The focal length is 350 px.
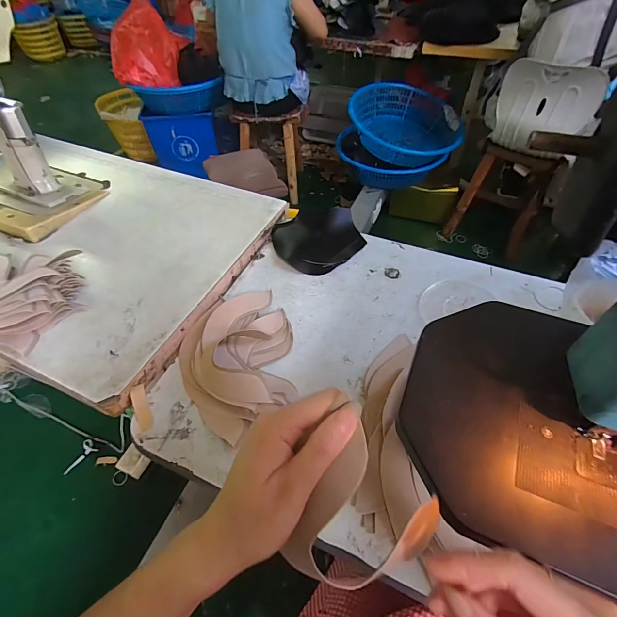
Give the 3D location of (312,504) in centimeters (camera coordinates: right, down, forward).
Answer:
(0.2, 11.5, 20.4)

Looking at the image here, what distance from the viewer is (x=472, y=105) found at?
1.708 m

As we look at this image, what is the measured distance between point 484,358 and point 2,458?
149.4 cm

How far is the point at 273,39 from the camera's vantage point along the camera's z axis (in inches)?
57.95

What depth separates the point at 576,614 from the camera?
171mm

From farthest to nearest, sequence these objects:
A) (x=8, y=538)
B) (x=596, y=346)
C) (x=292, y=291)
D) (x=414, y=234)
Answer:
(x=414, y=234) → (x=8, y=538) → (x=292, y=291) → (x=596, y=346)

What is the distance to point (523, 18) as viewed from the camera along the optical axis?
51.46 inches

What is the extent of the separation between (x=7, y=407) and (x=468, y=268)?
1.605 metres

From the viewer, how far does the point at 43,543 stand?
1075 millimetres

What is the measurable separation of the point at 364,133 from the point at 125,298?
1396mm

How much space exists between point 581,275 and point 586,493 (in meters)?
0.337

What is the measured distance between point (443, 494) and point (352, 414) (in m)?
0.125

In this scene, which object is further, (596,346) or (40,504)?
(40,504)

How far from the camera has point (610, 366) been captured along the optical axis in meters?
0.211

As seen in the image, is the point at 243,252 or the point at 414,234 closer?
the point at 243,252

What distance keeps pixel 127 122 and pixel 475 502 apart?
9.023 ft

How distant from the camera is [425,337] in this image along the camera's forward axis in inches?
14.01

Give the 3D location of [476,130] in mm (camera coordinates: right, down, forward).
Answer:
(831, -884, 1725)

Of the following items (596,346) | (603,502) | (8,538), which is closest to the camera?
(596,346)

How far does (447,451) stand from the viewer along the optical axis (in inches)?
11.36

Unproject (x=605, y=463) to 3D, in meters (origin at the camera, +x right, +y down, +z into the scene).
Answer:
(0.233, 0.122, 0.274)

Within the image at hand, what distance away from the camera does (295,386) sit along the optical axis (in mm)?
516

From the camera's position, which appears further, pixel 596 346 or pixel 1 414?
pixel 1 414
